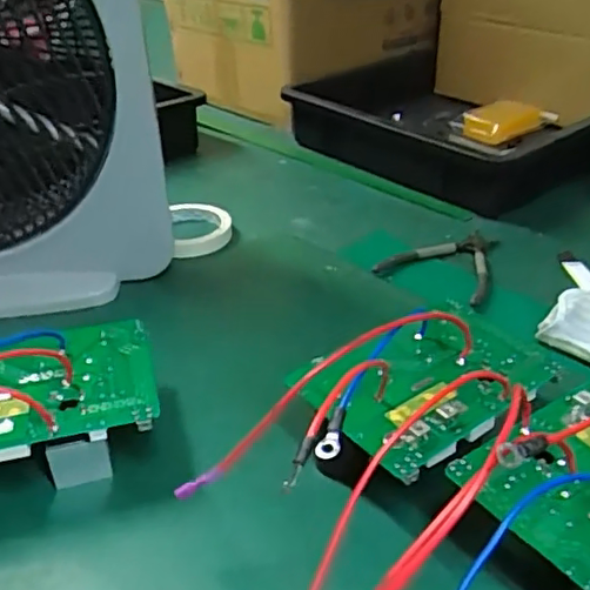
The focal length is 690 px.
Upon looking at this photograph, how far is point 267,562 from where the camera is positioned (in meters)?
0.40

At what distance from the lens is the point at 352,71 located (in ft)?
3.37

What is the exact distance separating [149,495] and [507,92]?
2.806 ft

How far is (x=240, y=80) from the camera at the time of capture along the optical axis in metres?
1.08

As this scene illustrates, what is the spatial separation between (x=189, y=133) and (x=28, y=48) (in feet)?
1.32

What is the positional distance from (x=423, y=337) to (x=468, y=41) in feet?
2.47

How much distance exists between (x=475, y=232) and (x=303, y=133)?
302 mm

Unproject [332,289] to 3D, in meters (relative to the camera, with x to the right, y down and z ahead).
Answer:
(0.035, -0.005, 0.650)

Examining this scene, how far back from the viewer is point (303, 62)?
3.350ft

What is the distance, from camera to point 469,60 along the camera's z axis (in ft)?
3.55

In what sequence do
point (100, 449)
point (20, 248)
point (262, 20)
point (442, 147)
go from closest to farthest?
point (100, 449) → point (20, 248) → point (442, 147) → point (262, 20)

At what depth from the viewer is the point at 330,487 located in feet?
1.44

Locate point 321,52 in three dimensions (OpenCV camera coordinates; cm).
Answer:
(3.9, -35.4, 101.0)

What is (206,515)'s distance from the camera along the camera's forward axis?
0.42 meters

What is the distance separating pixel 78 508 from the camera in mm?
428

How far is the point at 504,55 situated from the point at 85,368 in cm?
85.6

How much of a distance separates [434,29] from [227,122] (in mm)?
360

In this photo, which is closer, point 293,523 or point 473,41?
point 293,523

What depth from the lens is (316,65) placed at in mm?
1028

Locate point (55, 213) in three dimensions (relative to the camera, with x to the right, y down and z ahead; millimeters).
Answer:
(-210, -72, 611)

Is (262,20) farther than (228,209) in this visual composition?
Yes

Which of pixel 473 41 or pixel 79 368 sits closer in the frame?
pixel 79 368

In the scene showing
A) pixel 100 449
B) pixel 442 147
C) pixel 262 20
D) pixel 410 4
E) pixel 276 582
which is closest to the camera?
pixel 276 582
